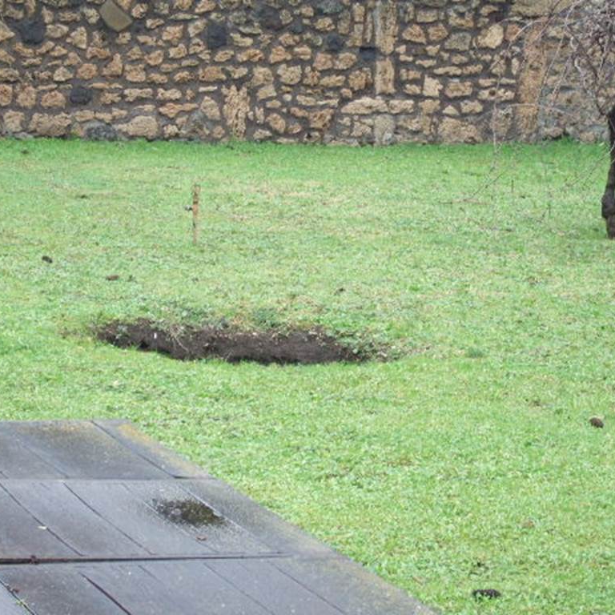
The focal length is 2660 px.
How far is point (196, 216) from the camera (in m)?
16.910
